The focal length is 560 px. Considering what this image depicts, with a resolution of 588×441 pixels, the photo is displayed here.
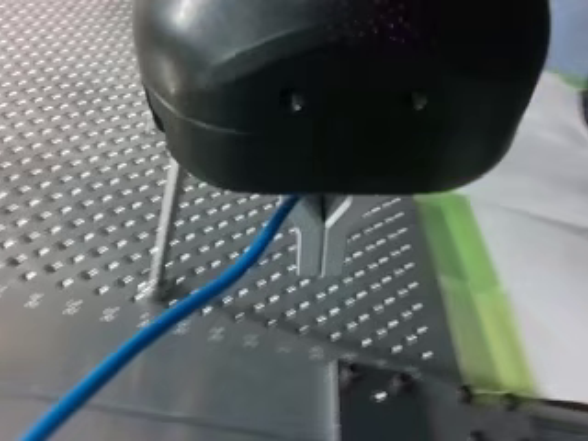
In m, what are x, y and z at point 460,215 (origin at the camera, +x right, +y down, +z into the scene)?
(0.141, -0.004, 0.481)

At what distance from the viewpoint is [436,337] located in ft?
1.186

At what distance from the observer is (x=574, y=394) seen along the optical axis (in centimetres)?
35.8

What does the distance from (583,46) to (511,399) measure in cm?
77.6

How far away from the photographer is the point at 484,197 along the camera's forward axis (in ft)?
1.701

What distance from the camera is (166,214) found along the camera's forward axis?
28.8cm

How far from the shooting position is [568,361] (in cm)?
38.0

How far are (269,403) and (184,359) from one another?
51 mm

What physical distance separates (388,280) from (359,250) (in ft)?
0.103

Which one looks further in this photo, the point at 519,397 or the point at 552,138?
the point at 552,138

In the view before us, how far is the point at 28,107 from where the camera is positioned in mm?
429

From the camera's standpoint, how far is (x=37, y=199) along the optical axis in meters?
0.356

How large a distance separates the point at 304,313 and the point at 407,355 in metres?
0.068

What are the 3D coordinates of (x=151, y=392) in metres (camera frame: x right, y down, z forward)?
(-0.071, 0.086, 0.276)

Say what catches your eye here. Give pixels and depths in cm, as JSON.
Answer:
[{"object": "thin upright post", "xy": [166, 225], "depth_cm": 29.2}]

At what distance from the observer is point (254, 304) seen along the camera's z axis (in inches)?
13.38

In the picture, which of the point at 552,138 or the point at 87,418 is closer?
the point at 87,418
